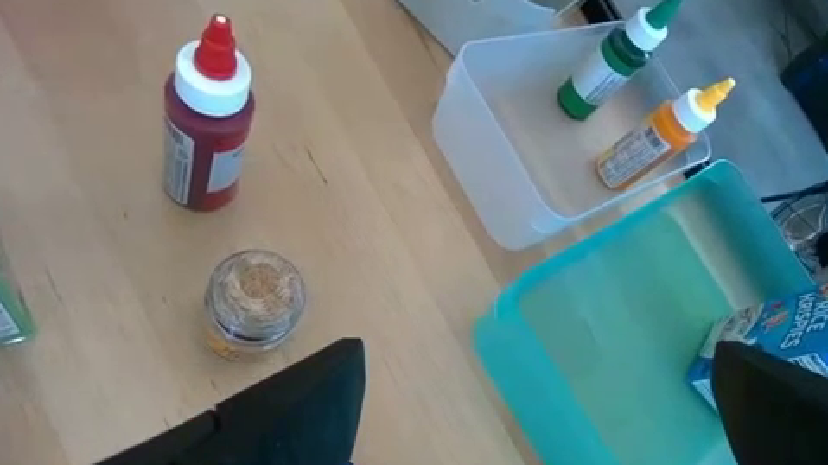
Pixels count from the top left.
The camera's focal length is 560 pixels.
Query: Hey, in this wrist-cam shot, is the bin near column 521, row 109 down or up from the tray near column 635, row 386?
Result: Up
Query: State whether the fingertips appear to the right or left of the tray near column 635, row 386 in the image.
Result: Left
